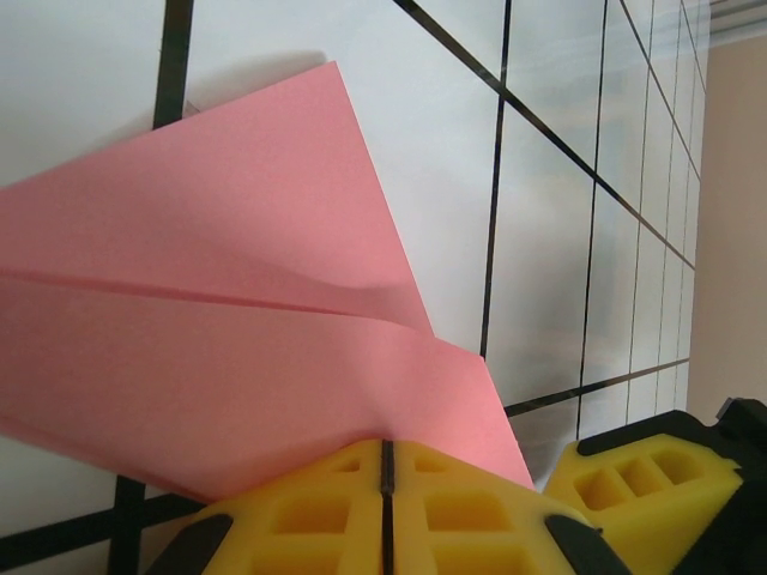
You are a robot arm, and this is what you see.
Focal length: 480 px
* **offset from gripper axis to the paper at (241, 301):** 0.023 m left, then 0.038 m up
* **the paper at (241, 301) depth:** 0.074 m
